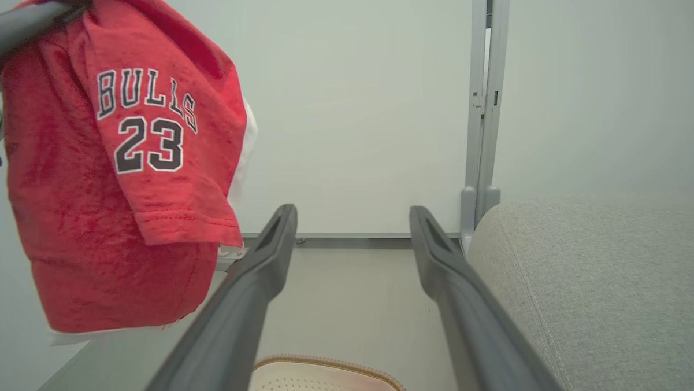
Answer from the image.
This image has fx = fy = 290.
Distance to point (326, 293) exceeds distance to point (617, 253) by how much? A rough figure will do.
50 cm.
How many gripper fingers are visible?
Two
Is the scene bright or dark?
Bright and evenly lit
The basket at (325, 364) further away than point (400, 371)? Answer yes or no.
No.
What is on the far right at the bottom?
It is a light grey, fabric-covered piece that looks like part of a sofa.
